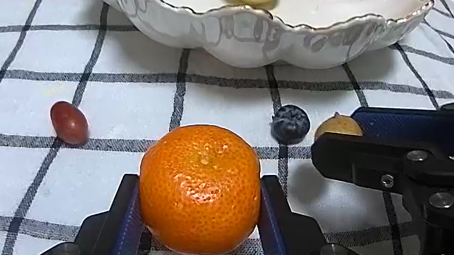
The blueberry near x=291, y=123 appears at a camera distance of 19.3 cm.
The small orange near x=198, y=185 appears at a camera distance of 10.4 cm.
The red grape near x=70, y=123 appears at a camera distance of 18.4 cm.
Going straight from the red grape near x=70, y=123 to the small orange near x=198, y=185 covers 10.6 cm.
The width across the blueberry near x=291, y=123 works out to 2.1 cm.
